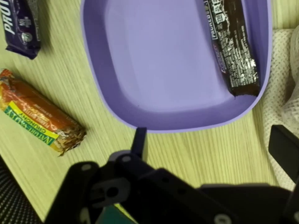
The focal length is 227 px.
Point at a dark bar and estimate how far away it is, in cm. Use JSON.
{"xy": [234, 49], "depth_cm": 22.4}
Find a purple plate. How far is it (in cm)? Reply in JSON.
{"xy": [161, 59], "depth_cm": 26.2}
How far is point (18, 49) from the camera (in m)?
0.249
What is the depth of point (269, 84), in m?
0.246
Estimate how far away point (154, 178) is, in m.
0.090
